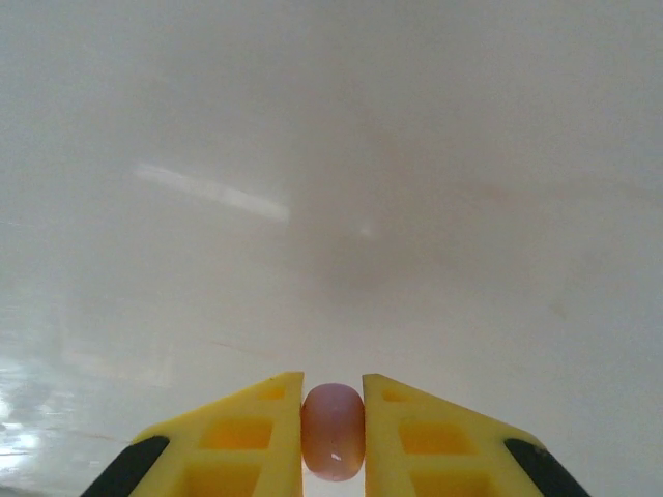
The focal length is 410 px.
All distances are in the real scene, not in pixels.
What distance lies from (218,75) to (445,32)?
47mm

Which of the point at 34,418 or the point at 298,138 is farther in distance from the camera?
the point at 34,418

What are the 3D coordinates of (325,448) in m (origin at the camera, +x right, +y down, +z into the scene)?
(-0.001, 0.041, 0.083)

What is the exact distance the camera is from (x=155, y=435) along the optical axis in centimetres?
6.4

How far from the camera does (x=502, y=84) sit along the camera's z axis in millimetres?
80

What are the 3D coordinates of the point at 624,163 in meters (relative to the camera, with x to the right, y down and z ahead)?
(0.062, -0.018, 0.085)

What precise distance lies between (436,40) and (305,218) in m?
0.048

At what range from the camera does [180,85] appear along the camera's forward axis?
0.287 ft

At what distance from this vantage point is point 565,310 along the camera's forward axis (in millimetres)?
106

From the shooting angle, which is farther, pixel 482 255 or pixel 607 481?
pixel 607 481

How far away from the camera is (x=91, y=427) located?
0.164 meters

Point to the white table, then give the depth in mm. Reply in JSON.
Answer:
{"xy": [332, 155], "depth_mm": 92}

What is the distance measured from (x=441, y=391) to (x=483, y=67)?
3.73 inches

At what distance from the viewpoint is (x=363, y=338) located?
0.394 feet

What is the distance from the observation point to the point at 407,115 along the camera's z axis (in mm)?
85

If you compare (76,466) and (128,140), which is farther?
(76,466)

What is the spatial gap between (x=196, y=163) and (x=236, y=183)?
1.1 cm

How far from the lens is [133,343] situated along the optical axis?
134 millimetres
